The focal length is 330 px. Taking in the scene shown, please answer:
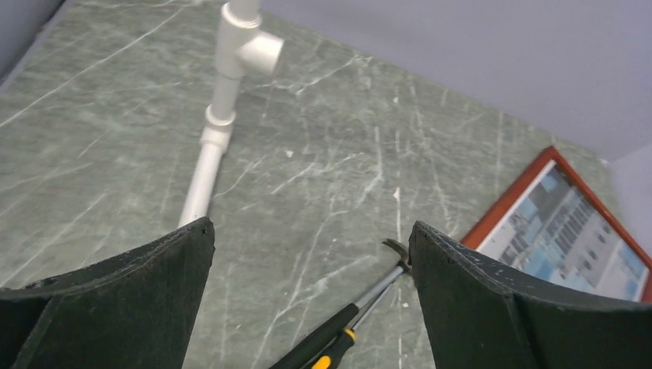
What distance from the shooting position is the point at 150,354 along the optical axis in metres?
0.095

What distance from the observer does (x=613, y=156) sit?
0.835 m

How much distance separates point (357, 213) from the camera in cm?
47.1

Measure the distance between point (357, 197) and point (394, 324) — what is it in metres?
0.175

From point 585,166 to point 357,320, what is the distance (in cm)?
72.1

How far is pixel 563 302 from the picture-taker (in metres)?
0.061

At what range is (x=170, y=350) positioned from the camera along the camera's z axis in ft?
0.351

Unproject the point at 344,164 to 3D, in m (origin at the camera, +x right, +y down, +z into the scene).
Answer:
(0.030, -0.033, 0.498)

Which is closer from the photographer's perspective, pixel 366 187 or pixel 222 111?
pixel 222 111

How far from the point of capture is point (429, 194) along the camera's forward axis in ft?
1.772

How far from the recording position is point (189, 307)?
122mm

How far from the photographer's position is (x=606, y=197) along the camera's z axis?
0.758 meters

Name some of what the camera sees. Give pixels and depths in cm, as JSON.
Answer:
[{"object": "hammer", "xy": [375, 291], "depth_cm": 42.4}]

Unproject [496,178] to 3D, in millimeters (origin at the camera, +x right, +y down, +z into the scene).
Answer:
(324, -15, 624)

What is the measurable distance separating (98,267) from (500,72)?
73.5 cm

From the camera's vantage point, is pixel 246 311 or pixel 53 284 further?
pixel 246 311

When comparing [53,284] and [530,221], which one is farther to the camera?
[530,221]

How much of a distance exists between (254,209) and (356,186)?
0.516 feet
